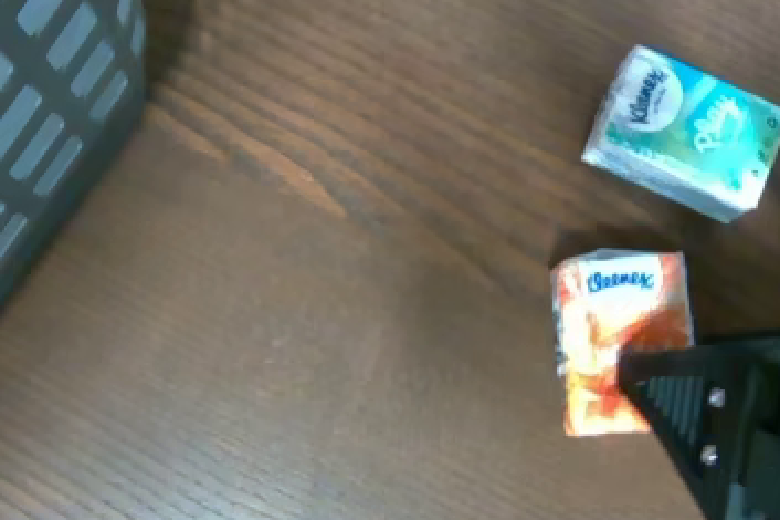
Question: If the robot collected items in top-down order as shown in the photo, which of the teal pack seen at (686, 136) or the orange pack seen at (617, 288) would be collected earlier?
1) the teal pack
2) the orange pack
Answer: 1)

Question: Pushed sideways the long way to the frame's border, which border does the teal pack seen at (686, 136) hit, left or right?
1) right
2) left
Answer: 2)

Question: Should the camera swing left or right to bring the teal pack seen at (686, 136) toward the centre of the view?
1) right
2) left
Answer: 1)

